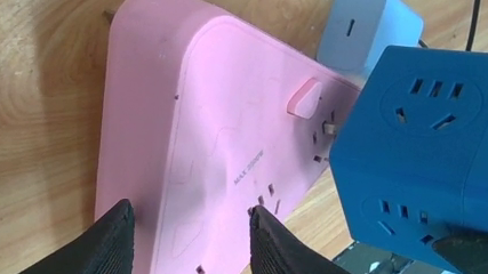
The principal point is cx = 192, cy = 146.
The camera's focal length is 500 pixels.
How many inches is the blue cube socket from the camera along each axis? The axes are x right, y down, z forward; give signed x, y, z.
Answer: [3.1, 0.0, 6.0]
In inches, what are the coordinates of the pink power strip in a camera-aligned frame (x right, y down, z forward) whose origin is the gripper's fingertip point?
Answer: [0.4, -1.2, -0.4]
